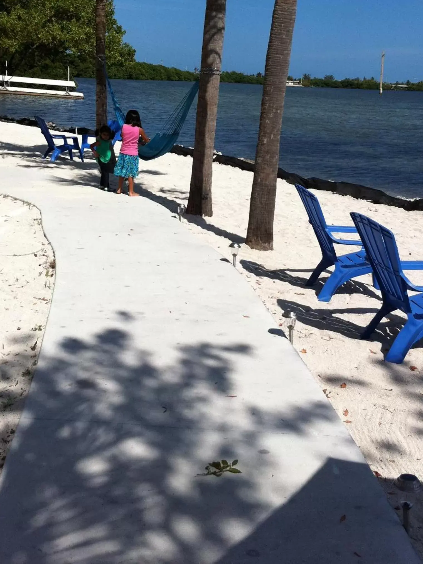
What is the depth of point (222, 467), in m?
2.594
